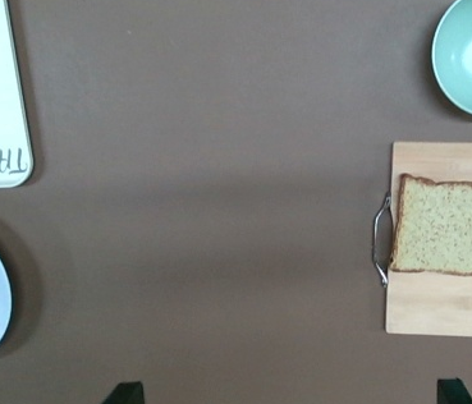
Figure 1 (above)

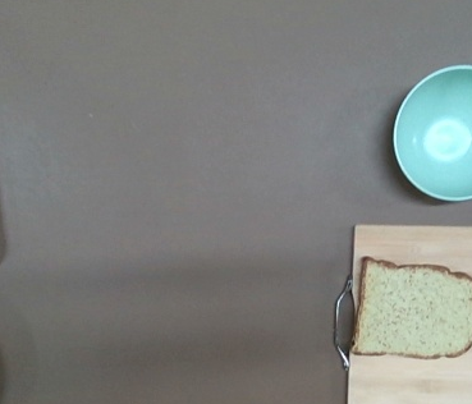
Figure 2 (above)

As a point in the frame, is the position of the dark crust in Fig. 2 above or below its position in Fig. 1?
Below
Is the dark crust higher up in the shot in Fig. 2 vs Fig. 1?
No
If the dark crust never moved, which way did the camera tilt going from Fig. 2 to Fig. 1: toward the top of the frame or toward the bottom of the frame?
Toward the bottom of the frame
